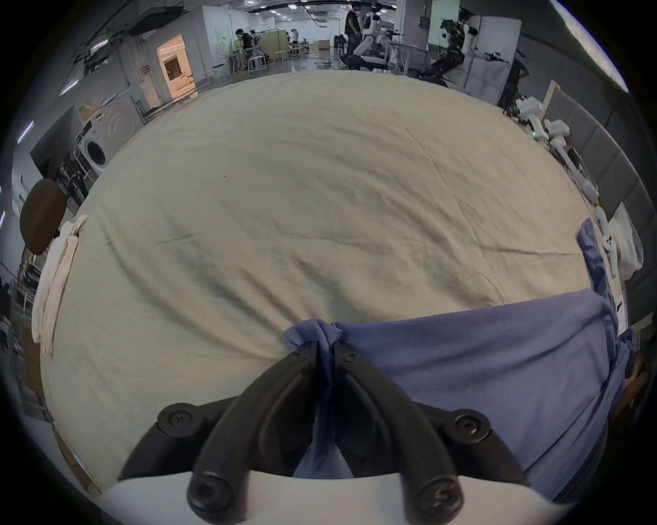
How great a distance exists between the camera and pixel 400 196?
0.137 meters

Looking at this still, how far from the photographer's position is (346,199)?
135mm

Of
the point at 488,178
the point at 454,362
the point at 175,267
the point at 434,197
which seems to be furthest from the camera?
the point at 488,178

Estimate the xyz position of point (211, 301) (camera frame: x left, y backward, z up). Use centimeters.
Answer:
(7.1, -10.2, -2.3)

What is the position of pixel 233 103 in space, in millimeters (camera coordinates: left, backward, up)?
(201, -284, 337)

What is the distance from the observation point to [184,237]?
124mm

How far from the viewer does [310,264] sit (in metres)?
0.112

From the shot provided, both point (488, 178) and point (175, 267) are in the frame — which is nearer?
point (175, 267)

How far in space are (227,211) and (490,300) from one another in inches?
7.96

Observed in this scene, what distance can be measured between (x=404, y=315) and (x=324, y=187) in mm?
107

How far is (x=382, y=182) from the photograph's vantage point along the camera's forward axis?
0.144 meters

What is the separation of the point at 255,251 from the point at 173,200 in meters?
0.125

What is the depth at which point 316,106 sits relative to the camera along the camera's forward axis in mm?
233

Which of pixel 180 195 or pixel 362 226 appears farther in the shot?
pixel 180 195

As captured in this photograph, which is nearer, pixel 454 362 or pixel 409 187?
pixel 454 362

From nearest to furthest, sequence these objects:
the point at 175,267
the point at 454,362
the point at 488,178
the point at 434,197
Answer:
the point at 454,362 → the point at 175,267 → the point at 434,197 → the point at 488,178

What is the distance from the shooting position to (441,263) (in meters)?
0.112

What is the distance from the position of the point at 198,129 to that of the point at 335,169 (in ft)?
0.933

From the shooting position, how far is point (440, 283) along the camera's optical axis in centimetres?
10.5

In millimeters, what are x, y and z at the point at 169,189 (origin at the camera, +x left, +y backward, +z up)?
(175, -155, 81)

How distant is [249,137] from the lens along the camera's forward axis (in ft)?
0.621

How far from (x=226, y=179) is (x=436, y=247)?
0.600 ft

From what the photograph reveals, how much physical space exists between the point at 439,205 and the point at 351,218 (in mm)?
74
